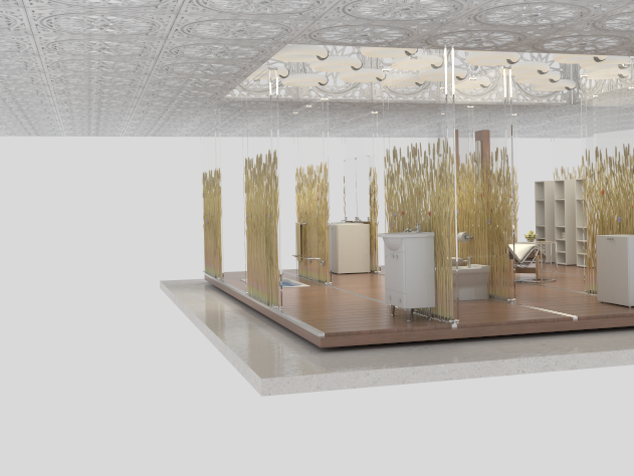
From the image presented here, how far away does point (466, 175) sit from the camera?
10665 mm

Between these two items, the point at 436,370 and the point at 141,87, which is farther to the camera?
the point at 141,87

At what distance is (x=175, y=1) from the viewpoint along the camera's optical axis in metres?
7.26

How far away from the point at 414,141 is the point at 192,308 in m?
4.12

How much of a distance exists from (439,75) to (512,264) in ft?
8.49

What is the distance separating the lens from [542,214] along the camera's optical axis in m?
16.0

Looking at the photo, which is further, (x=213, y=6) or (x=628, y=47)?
(x=628, y=47)

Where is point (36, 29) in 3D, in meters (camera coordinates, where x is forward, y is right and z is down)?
(8.34, -2.59, -1.93)

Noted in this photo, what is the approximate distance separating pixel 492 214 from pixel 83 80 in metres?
5.57

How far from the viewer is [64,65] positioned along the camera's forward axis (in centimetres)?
1044

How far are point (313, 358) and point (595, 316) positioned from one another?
2.87 meters

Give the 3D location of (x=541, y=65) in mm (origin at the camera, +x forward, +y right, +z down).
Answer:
(12498, 3198, -2459)

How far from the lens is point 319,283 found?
12756mm

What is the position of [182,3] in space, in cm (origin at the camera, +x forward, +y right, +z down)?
(740, -111, -194)

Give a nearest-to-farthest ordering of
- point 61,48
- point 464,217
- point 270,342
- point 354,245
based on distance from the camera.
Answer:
1. point 270,342
2. point 61,48
3. point 464,217
4. point 354,245

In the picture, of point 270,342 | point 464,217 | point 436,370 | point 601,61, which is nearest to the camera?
point 436,370

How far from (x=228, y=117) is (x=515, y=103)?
5348 mm

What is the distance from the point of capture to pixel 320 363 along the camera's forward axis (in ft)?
23.9

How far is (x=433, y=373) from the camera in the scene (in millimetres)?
7028

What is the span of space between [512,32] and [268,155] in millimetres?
2874

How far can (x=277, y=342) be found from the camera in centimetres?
841

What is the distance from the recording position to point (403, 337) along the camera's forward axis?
26.0 feet

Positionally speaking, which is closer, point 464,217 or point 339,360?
point 339,360
